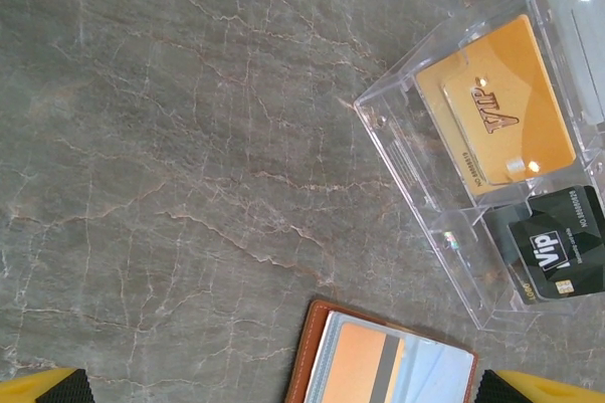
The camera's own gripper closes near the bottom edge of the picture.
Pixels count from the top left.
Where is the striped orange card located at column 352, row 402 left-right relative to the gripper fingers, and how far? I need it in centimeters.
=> Right: 3.9 centimeters.
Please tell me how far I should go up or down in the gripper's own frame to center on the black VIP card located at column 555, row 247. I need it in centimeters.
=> Down: 4.1 centimeters.
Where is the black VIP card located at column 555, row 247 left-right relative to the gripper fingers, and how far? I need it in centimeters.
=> Right: 17.4 centimeters.
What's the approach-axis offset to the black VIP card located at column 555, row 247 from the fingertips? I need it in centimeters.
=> 15.8 centimeters.
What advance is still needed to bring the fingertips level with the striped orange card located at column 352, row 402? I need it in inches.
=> 3.6 inches.
